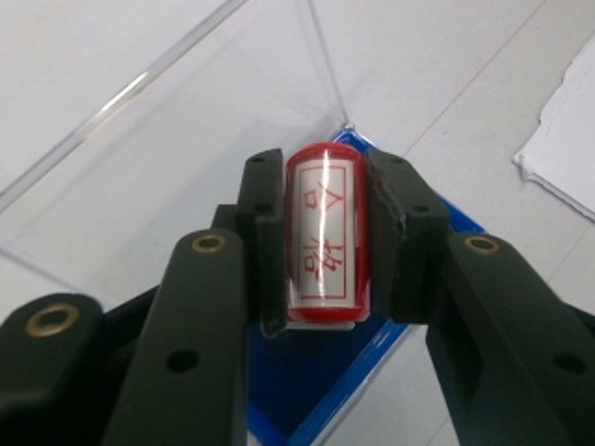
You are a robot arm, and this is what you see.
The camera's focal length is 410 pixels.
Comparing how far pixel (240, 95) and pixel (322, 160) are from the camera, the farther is pixel (240, 95).
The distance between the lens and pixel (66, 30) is two hundred forty-six millimetres.
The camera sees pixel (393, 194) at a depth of ninety-one millimetres.
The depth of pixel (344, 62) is two hundred thirty-two millimetres.
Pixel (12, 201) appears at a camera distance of two hundred thirteen millimetres.
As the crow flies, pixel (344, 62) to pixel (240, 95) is sixty-three millimetres.
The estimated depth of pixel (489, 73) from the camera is two hundred twenty-six millimetres.
